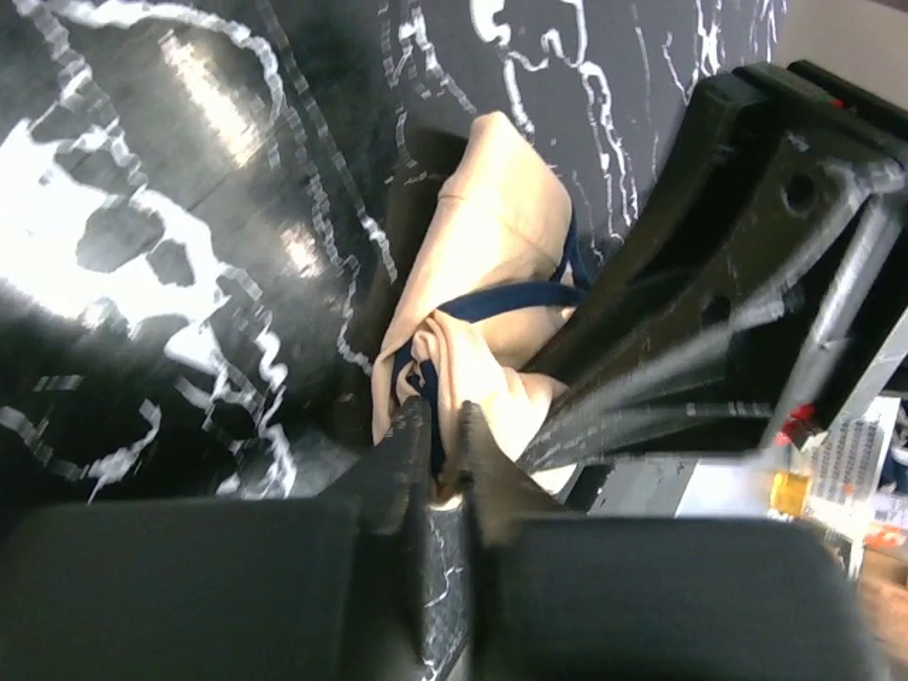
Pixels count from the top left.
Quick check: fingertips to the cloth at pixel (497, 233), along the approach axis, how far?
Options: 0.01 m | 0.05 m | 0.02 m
0.05 m
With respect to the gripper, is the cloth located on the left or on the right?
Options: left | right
right
